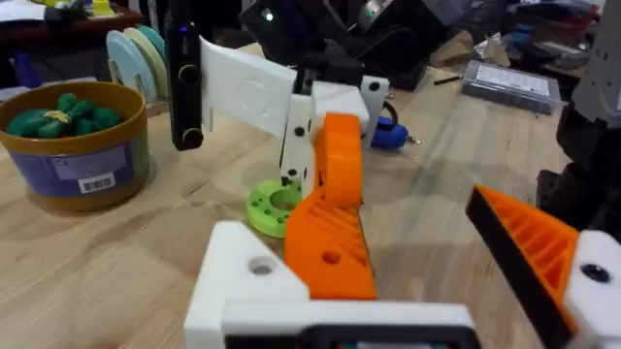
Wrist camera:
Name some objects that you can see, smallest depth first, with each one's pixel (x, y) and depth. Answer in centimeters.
1. brown plastic bucket: [104, 170]; 35.8 cm
2. green ring: [270, 220]; 37.8 cm
3. green cloth: [72, 116]; 38.5 cm
4. pastel plate: [121, 49]; 52.7 cm
5. pastel plate: [154, 60]; 53.6 cm
6. clear plastic box: [520, 89]; 75.7 cm

